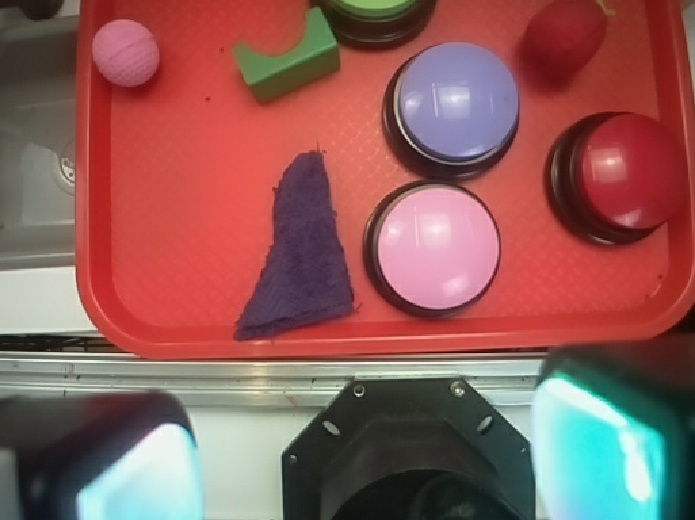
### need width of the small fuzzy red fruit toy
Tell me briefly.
56 mm

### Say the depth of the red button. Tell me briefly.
That's 262 mm.

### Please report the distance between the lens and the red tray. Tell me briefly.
295 mm or so.

